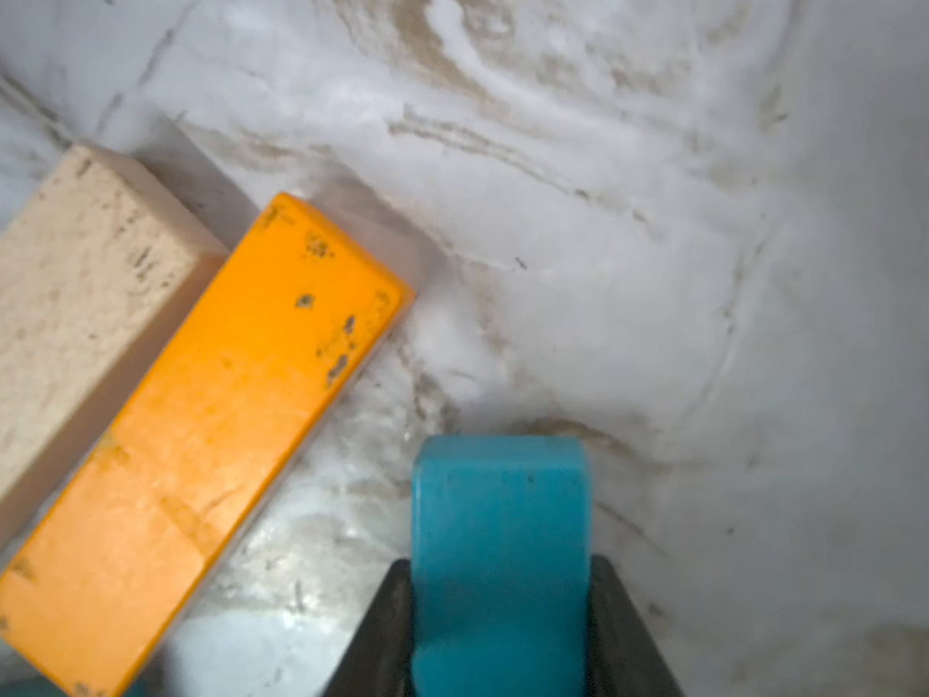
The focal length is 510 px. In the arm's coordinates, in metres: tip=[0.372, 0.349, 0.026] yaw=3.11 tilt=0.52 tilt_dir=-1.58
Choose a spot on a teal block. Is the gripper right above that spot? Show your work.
Teal block: pixel (501, 506)
Going straight down, the gripper lands at: (504, 587)
Error right in the picture ≈ 0.000 m
Error up in the picture ≈ 0.018 m
Picture right, in the arm's axes = (cos(yaw), sin(yaw)) = (cos(3.11), sin(3.11)) = (-1.000, 0.032)
Picture up, in the arm's axes = (-sin(yaw), cos(yaw)) = (-0.032, -1.000)
Move = error right · picture right + error up · picture up = 0.000 · (-1.000, 0.032) + 0.018 · (-0.032, -1.000) = (-0.001, -0.018) m
New position = tip + move = (0.372, 0.349) + (-0.001, -0.018) = (0.371, 0.331) m
Length of the move = √((-0.001)² + (-0.018)²) = 0.018 m
Lined up (within 0.02 m)? 0.018 < 0.02, so yes
